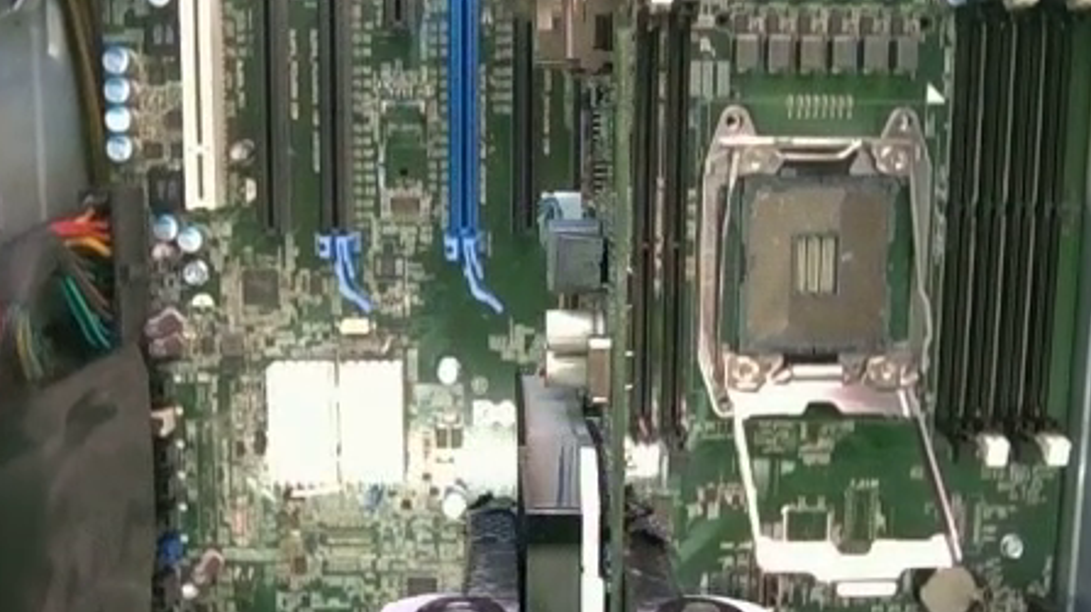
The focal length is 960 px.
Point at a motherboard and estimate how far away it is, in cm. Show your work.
Pixel: (767, 218)
Edges: (145, 184), (1079, 204)
Size in the image = sqrt((1079 - 145)**2 + (204 - 184)**2) = 934 px
True size ~ 30.6 cm
Depth = focal length * true size / size in the image = 960 * 30.6 / 934 = 31.5 cm
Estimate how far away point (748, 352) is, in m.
0.317
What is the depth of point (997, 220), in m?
0.314
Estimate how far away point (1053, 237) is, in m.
0.314
